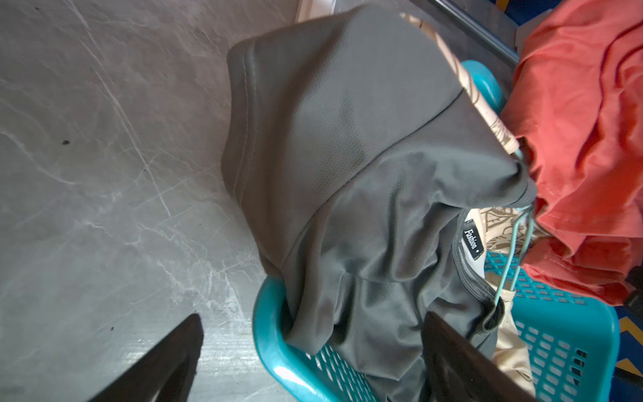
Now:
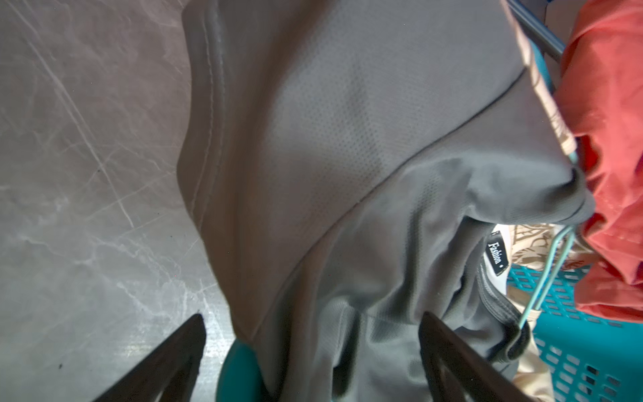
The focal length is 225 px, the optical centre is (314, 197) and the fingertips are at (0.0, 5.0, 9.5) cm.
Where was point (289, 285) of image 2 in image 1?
[304, 234]
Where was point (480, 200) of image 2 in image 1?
[446, 188]
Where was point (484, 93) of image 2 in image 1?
[434, 106]
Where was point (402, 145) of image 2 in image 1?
[378, 142]
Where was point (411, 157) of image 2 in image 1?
[385, 150]
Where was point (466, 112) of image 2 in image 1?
[421, 120]
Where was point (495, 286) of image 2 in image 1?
[473, 269]
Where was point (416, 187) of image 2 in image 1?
[392, 173]
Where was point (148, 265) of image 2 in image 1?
[181, 248]
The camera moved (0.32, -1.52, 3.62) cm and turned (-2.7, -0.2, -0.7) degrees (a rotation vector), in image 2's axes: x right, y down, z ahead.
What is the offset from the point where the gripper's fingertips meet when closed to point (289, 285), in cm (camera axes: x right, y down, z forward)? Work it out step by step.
Same point in image 1: (304, 234)
Lens distortion: small
Corrected for the turn = (304, 234) rotated by (2.7, 0.2, 0.7) degrees = (304, 223)
Shift in y = 223 - 285 = -62 px
Pixels from centre = 223 - 197 = 26 px
Depth = (focal length * move down - pixels from centre * move ahead) / shift = (225 * (-1.52) - 26 * 3.62) / (-62) = (-342 - 94.12) / (-62) = -436.12 / (-62) = 7.0 cm
Right of the camera: about -0.8 cm
Down from the camera: about 2.6 cm
From the fingertips = (right, down, depth) - fingertips = (-0.8, 2.6, 7.0) - (0.0, 5.0, 9.5) = (-0.8, -2.4, -2.5) cm
Is that point where the fingertips would close? no
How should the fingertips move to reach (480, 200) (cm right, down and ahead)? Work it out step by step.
Same point in image 1: (446, 188)
Lens distortion: small
Corrected for the turn = (446, 188) rotated by (2.7, 0.2, 0.7) degrees = (448, 179)
Shift in x = 448 - 480 = -32 px
Pixels from centre = 448 - 314 = 134 px
Depth = (focal length * move right - pixels from centre * move ahead) / shift = (225 * 0.32 - 134 * 3.62) / (-32) = (72 - 485.08) / (-32) = -413.08 / (-32) = 12.9 cm
Right of the camera = (x - centre x) * depth / focal length = (480 - 314) * 12.9 / 225 = 9.5 cm
Down from the camera = (y - centre y) * depth / focal length = (200 - 197) * 12.9 / 225 = 0.2 cm
From the fingertips = (right, down, depth) - fingertips = (9.5, 0.2, 12.9) - (0.0, 5.0, 9.5) = (9.5, -4.8, 3.4) cm
Is that point where the fingertips would close? no
